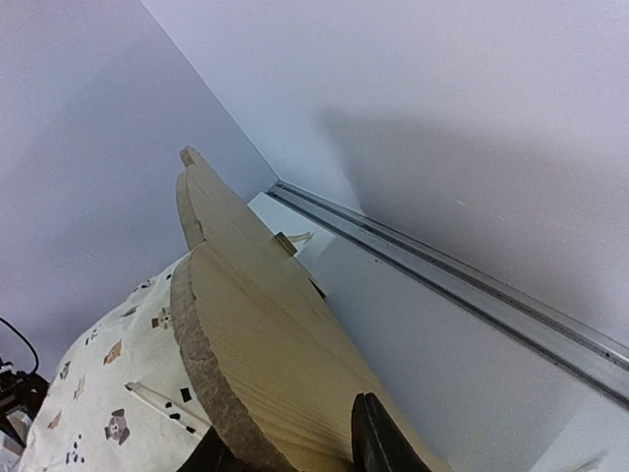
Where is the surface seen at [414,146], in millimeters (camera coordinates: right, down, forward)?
(98, -84, 294)

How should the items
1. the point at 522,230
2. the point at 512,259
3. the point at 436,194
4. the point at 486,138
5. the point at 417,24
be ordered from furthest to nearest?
the point at 436,194 > the point at 512,259 > the point at 522,230 > the point at 486,138 > the point at 417,24

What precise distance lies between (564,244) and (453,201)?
0.119m

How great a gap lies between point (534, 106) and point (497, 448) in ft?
0.834

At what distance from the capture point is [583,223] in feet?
0.582

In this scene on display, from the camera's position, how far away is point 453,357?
29.4cm

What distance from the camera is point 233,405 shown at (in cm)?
6.2

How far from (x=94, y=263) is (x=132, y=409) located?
643 mm

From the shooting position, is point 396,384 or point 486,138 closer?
point 486,138

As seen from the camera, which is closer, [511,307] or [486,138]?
[486,138]

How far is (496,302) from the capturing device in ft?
1.010

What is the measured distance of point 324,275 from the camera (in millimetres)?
489

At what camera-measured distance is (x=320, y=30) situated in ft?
0.873

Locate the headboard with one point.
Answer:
(266, 324)

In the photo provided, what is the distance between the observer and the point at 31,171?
1.911 feet

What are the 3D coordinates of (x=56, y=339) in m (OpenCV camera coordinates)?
(-0.685, 0.281, 0.713)

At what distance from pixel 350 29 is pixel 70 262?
798mm

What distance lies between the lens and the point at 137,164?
2.305ft
